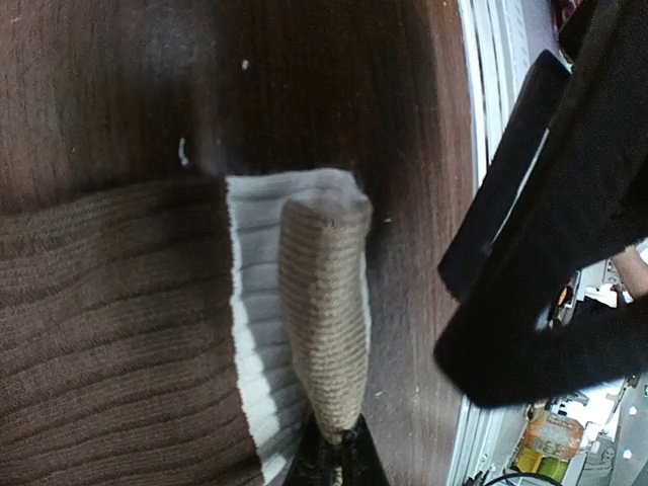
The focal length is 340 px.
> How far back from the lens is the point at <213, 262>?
It's roughly 2.6 in from the lens.
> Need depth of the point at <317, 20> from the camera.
2.9 in or so.
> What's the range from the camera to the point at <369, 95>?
I'd estimate 3.6 in.
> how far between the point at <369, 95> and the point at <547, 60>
About 2.2 in apart.
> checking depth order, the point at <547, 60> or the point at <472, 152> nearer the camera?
The point at <547, 60> is closer to the camera.
